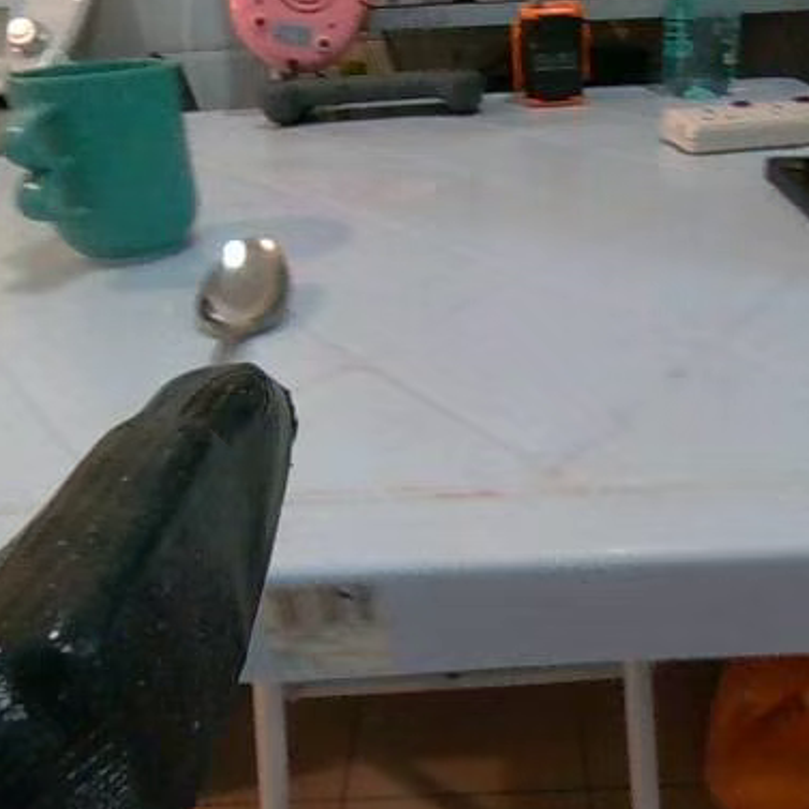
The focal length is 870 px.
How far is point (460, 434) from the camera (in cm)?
29.2
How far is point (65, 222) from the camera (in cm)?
43.8
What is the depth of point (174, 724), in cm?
7.0
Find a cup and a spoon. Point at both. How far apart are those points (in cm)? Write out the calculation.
Cup: pixel (91, 155), depth ≈ 42.2 cm
Spoon: pixel (239, 303), depth ≈ 37.1 cm
Difference across the image ≈ 11.6 cm
Depth difference = 42.2 - 37.1 = 5.1 cm
Straight-line distance = √(difference across the image² + depth difference²) = √(11.6² + 5.1²) = 12.7 cm
